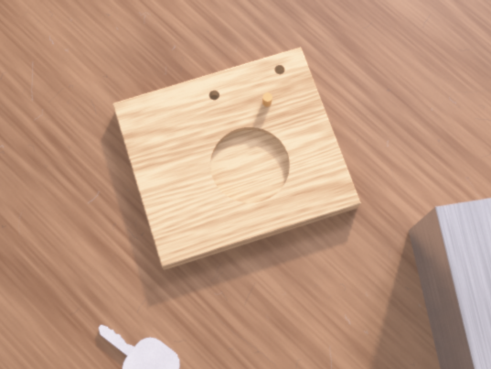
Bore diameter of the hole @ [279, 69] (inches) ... 0.2 inches
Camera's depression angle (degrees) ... 73 degrees
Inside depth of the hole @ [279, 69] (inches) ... 0.2 inches
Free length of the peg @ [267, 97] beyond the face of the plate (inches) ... 0.3 inches
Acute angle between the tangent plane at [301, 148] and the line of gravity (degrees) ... 90 degrees
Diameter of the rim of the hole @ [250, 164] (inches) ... 1.7 inches
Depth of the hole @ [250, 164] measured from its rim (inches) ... 0.2 inches
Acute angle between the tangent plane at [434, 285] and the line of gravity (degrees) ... 0 degrees
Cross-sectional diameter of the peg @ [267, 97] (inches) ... 0.2 inches
